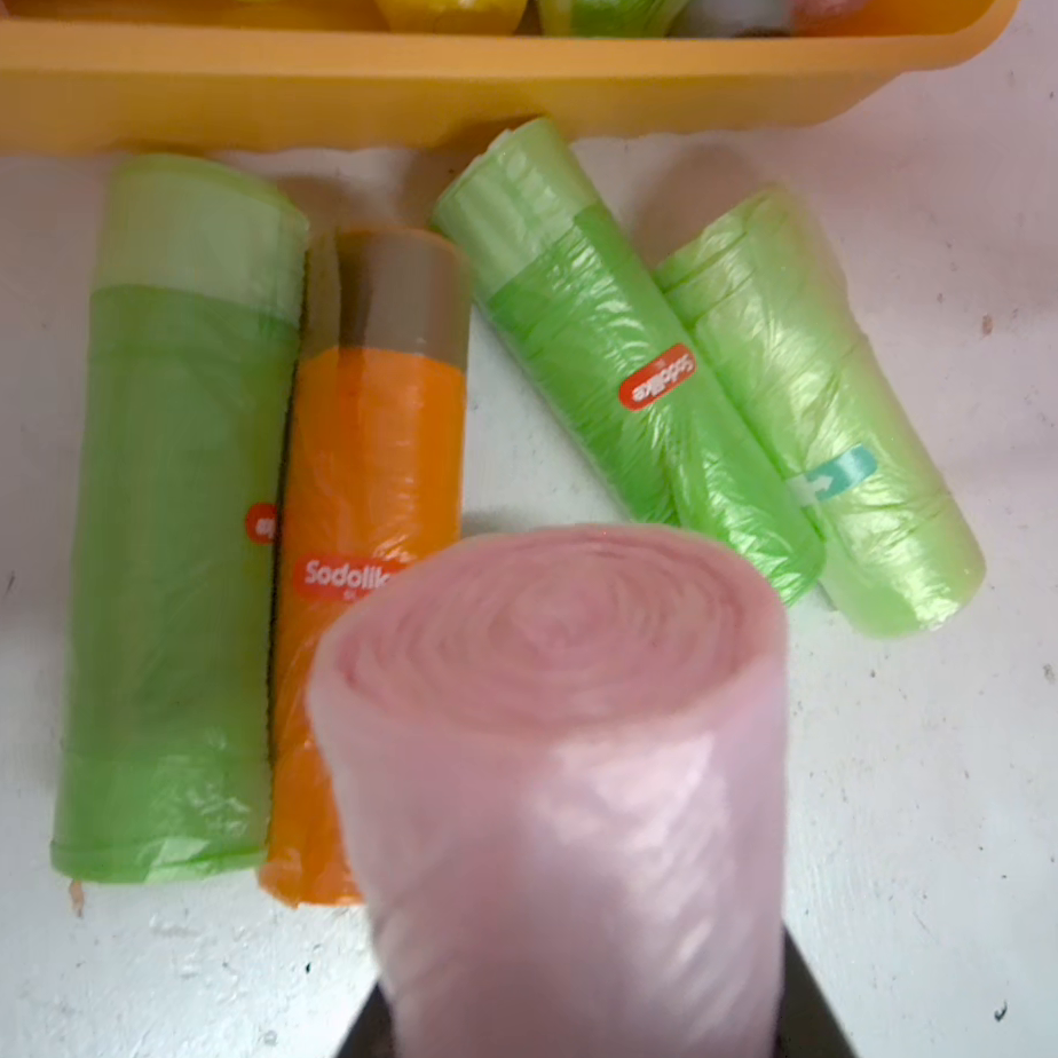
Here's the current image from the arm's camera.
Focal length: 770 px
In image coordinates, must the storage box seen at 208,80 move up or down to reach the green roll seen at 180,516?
Down.
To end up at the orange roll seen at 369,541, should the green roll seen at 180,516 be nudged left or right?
Right.
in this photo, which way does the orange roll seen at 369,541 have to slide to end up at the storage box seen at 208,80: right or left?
Left.
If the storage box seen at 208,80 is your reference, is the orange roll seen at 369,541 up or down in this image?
Down.
